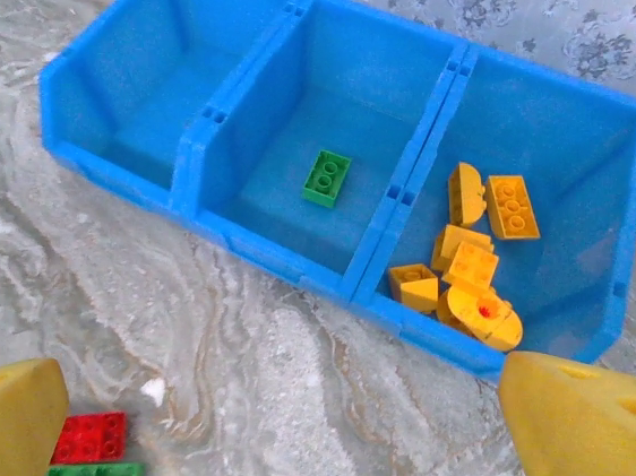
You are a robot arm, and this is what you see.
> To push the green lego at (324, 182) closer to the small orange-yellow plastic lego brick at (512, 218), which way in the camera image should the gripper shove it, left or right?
Right
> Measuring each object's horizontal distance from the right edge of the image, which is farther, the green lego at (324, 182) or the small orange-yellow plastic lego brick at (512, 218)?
The green lego
